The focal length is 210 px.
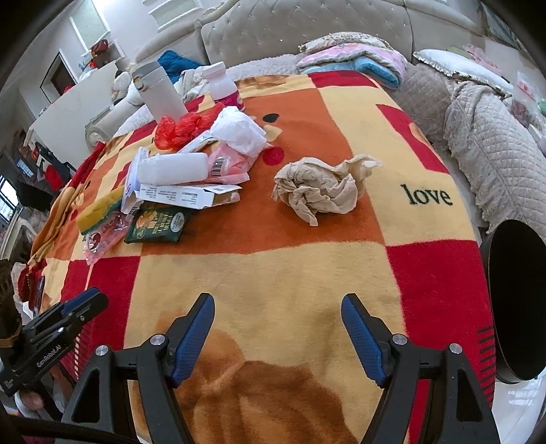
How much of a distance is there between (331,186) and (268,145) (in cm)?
12.7

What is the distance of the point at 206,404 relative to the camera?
11.9cm

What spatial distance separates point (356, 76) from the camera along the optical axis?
1.088ft

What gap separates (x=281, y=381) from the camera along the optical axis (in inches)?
4.60

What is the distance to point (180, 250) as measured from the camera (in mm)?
198

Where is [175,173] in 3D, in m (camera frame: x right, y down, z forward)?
(-0.095, -0.066, 0.179)

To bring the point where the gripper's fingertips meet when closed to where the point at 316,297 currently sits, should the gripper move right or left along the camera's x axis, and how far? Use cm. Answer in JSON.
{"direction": "right", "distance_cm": 2.8}

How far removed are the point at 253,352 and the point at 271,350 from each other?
0.013 meters

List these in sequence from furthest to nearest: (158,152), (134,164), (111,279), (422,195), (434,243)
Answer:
(158,152)
(134,164)
(111,279)
(422,195)
(434,243)

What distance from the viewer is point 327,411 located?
0.101 meters

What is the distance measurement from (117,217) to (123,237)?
30mm

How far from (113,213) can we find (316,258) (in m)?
0.267

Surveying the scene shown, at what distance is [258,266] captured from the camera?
16.7cm

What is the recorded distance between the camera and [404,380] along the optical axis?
0.049 m

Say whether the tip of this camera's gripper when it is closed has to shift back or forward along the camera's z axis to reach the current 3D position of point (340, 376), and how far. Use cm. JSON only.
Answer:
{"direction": "back", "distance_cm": 1.9}

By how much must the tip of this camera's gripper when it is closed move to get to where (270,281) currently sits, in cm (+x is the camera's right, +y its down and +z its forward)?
(-0.4, -0.7, 2.8)

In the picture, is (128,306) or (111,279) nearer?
(128,306)

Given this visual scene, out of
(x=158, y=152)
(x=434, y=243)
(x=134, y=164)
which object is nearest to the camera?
(x=434, y=243)

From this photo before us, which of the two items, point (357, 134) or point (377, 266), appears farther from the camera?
point (357, 134)

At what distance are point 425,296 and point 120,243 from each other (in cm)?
34.3

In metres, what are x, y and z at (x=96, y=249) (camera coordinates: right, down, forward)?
(-0.234, 0.008, 0.203)

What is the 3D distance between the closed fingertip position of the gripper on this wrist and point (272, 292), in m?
0.024

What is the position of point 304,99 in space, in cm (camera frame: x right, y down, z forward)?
(5.1, -24.7, 29.9)

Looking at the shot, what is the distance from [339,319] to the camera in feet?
0.421

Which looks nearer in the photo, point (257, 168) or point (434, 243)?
point (434, 243)

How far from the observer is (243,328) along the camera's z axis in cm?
14.5

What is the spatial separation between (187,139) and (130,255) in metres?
0.194
